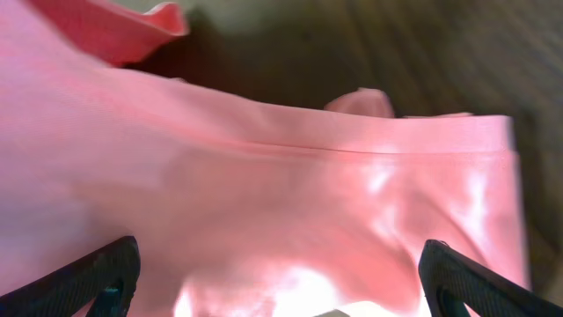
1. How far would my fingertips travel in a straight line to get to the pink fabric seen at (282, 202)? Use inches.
roughly 2.8 in
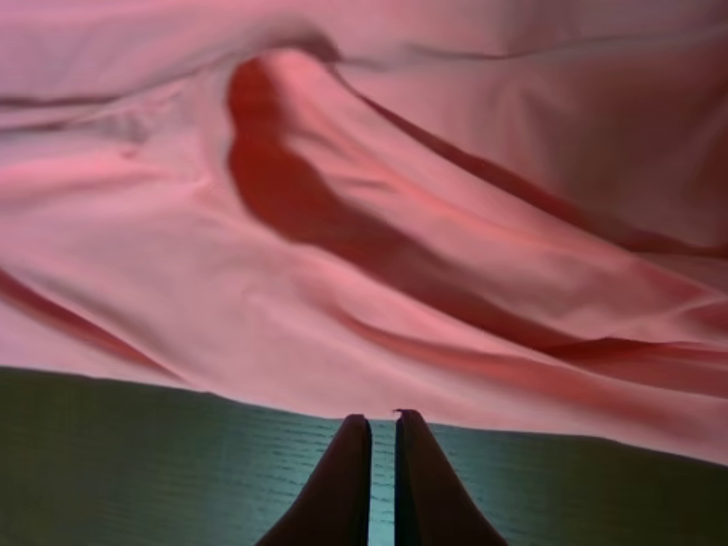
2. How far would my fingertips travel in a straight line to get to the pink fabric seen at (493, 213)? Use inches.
roughly 5.4 in
